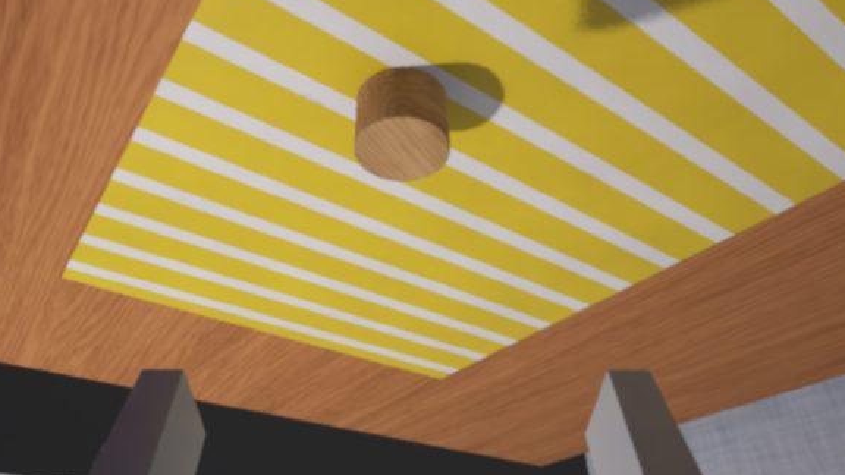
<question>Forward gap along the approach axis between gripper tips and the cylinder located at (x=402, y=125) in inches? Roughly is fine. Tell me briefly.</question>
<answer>Around 4 inches forward.</answer>
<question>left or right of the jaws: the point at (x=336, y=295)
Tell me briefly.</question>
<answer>That's left.</answer>
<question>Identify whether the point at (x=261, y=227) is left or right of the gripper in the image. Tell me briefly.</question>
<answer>From what I can see, left.</answer>
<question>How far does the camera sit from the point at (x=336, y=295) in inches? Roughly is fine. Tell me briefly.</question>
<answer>13 inches or so.</answer>
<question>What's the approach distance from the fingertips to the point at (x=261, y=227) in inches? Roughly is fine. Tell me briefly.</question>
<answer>Close to 6 inches.</answer>
